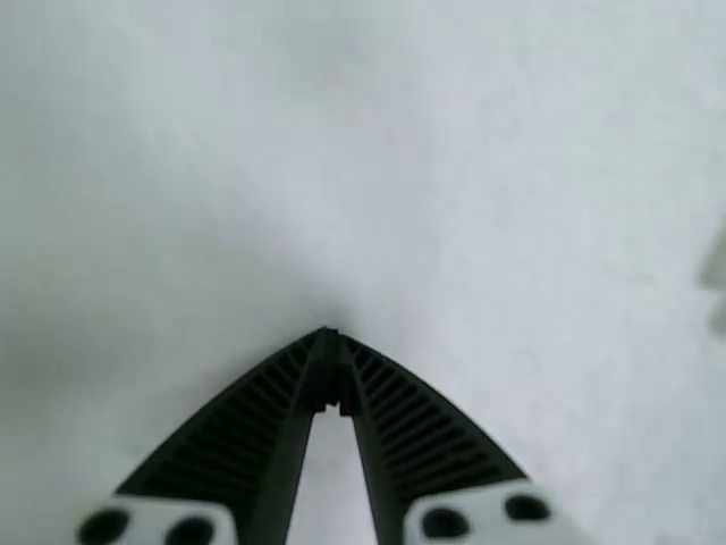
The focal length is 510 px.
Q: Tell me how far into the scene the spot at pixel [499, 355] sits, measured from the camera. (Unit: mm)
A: 168 mm.
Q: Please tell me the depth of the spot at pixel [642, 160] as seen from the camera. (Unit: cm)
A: 15.8 cm.
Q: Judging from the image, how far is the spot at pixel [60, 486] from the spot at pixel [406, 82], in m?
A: 0.171 m.
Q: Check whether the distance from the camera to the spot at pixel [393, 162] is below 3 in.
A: No.
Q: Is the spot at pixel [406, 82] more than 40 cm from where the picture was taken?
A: No.
